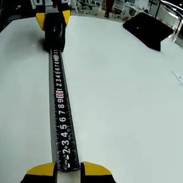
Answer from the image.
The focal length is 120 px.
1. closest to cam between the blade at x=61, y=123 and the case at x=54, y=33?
The blade, by the look of it.
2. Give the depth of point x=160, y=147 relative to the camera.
That's 160 millimeters.
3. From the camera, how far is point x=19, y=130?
I'd say 131 millimeters.
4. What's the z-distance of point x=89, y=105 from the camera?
Roughly 182 millimeters from the viewpoint.
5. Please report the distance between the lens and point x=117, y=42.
368 millimeters.
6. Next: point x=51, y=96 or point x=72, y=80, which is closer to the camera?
Should be point x=51, y=96.
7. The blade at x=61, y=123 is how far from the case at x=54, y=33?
Estimated: 191 millimeters.
